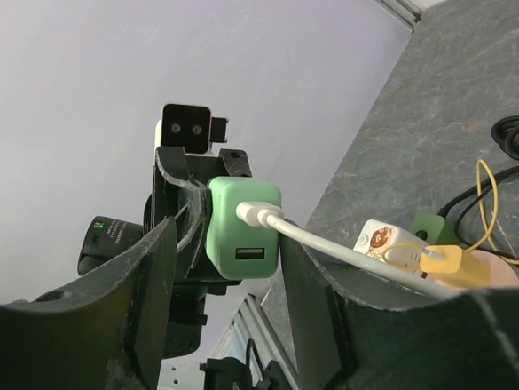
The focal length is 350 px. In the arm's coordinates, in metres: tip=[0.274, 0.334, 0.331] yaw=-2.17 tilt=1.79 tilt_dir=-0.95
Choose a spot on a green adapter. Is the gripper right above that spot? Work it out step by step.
Green adapter: pixel (241, 225)
Going straight down, the gripper lands at: (229, 226)
Gap right in the image ≈ 0.007 m
Gap up in the image ≈ -0.007 m
Image right, in the arm's axes = (cos(yaw), sin(yaw)) = (cos(-2.17), sin(-2.17)) = (-0.564, -0.826)
Image up, in the arm's axes = (-sin(yaw), cos(yaw)) = (0.826, -0.564)
Move = gap right × image right + gap up × image up = 0.007 × (-0.564, -0.826) + (-0.007) × (0.826, -0.564) = (-0.010, -0.002) m
Goal = tip + move = (0.274, 0.334) + (-0.010, -0.002) = (0.264, 0.332) m
Length of the move = √((-0.010)² + (-0.002)²) = 0.010 m
Lined up (within 0.02 m)? 0.010 < 0.02, so yes
